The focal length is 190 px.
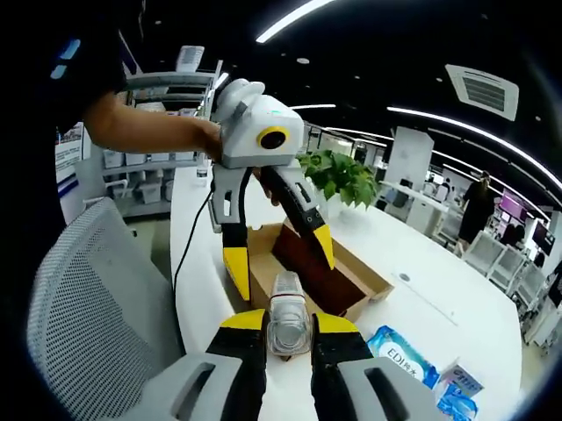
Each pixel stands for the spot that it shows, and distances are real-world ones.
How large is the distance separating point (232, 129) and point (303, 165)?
0.647 m

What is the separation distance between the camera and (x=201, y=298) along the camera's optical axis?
1.035 feet

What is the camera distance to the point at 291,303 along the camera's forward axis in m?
0.122

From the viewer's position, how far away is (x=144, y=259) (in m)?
0.252

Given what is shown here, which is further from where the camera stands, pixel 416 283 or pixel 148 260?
pixel 416 283

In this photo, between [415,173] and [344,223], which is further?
[415,173]

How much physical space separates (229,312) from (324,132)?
6359mm

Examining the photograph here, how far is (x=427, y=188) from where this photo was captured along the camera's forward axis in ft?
14.255

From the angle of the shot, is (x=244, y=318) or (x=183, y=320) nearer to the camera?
(x=244, y=318)

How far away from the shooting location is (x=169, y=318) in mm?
251

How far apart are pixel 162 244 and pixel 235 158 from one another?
6.303 feet

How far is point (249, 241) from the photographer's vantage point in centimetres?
44.3

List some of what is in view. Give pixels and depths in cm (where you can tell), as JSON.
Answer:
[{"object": "potted plant", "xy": [338, 174], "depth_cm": 69.3}, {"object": "smaller blue packet", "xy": [457, 395]}, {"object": "brown cardboard shoe box", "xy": [351, 279]}, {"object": "dark reddish panel", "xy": [303, 256], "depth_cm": 41.9}, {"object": "clear plastic bottle", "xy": [288, 323]}]

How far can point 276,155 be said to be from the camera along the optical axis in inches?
6.65

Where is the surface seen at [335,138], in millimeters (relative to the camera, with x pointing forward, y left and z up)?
(5584, -1510, 2915)

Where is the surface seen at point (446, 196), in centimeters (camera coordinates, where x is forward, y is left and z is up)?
(395.7, -458.8, 86.3)

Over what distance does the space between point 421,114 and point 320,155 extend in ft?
13.351

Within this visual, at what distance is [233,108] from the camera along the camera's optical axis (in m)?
0.131
